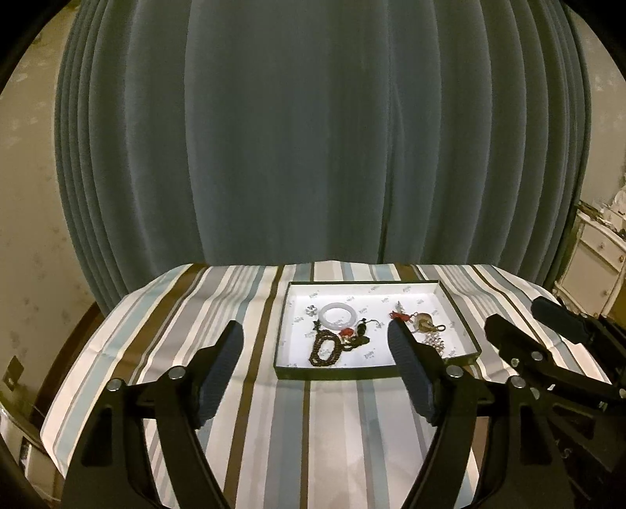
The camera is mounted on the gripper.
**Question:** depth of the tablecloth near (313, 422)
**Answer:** 26.2 cm

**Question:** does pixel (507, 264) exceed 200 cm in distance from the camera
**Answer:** Nope

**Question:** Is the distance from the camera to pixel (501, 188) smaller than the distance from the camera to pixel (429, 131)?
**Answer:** Nope

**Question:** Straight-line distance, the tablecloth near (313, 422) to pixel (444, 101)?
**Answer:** 96.1 cm

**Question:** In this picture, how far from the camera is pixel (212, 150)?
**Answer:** 65.9 cm

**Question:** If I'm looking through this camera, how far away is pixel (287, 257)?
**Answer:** 86.5 cm

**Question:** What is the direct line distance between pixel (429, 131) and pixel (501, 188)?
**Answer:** 43.6 cm

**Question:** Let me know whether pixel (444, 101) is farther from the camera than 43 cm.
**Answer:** Yep

